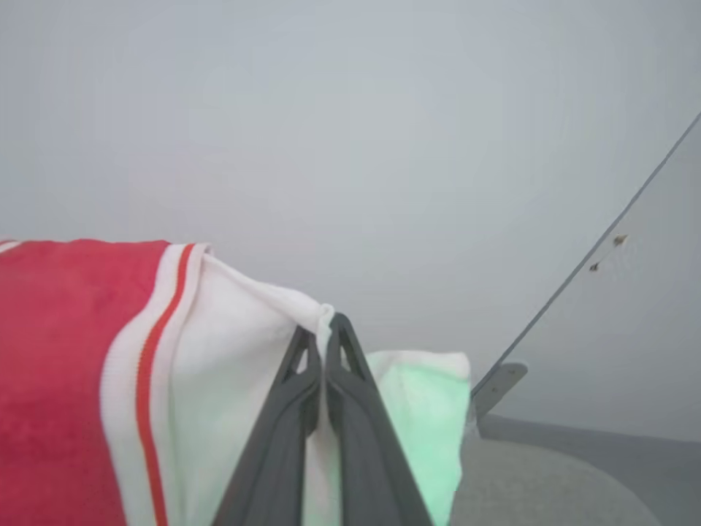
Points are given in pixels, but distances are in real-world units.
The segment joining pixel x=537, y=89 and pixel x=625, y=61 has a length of 55 millimeters.
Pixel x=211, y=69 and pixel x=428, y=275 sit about 249 millimeters from each other.
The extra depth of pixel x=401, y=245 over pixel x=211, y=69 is 93 millimeters.
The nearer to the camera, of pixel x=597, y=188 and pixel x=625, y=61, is pixel x=625, y=61.
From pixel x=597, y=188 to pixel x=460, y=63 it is 159 millimeters.
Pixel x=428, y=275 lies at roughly 351 millimeters from the camera.
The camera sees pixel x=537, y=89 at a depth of 249 millimeters.
